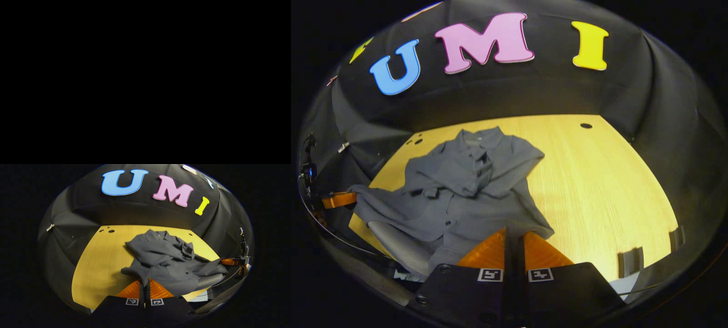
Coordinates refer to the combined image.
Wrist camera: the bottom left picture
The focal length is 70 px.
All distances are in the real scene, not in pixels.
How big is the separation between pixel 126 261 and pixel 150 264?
12.1 cm

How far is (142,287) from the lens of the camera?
0.358ft

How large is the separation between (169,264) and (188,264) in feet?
0.407

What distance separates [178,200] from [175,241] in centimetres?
39.7

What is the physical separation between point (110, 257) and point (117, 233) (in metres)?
0.274

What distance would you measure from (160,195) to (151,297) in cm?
59.9

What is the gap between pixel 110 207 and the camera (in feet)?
1.365

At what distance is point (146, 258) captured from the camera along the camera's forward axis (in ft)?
1.043

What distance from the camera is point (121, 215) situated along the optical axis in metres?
0.515

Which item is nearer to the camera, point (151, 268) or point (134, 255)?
point (151, 268)

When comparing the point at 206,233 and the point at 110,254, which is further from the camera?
the point at 206,233

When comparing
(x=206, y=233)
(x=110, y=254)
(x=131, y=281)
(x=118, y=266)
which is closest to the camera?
(x=131, y=281)

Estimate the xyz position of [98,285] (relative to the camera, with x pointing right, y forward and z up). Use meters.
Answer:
(-0.186, 0.211, -0.170)

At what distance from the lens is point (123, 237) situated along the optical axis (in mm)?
499

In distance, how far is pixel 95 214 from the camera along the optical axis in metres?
0.427

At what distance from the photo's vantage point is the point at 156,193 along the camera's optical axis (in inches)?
14.72

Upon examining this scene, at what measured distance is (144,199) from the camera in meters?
0.407

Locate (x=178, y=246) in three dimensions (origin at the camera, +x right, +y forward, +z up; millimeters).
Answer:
(203, 407, 11)

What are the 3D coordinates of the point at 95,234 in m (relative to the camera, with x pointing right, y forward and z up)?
(-0.410, 0.497, 0.127)

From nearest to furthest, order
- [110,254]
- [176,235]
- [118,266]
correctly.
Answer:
[118,266] < [110,254] < [176,235]

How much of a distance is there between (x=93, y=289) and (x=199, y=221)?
1.117 m

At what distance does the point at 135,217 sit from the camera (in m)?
0.554

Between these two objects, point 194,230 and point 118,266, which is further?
point 194,230
